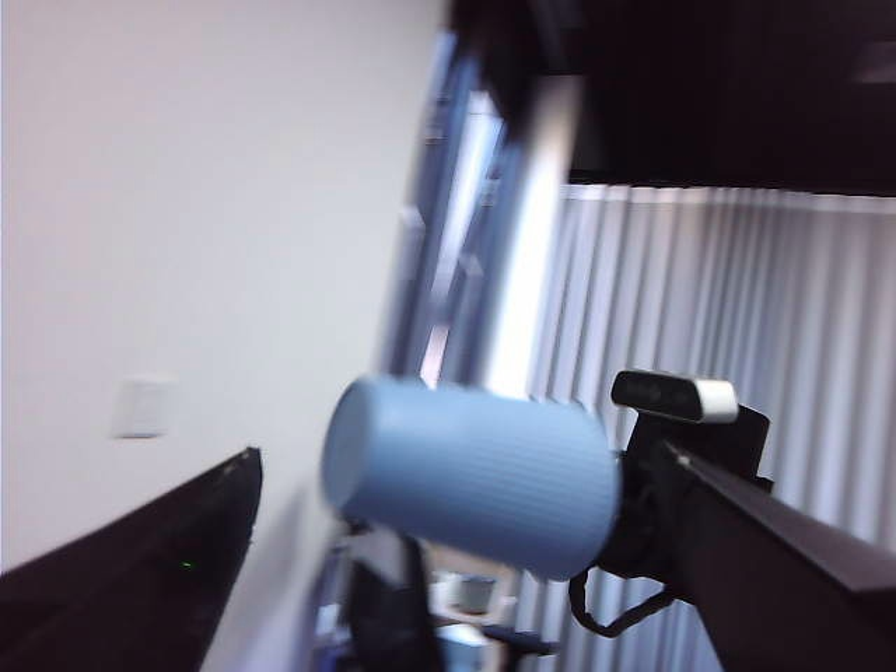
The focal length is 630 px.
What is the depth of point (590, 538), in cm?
25.5
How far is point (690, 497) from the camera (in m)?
0.114
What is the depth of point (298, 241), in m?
1.236
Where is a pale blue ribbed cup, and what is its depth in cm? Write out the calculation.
Location: (511, 482)
Opposite edges: (332, 421), (616, 509)
Apparent size = √((616 − 332)² + (509 − 421)²) = 297 px
Actual size ≈ 12.6 cm
Distance = focal length × actual size ÷ apparent size = 630 × 12.6 ÷ 297 = 26.7 cm
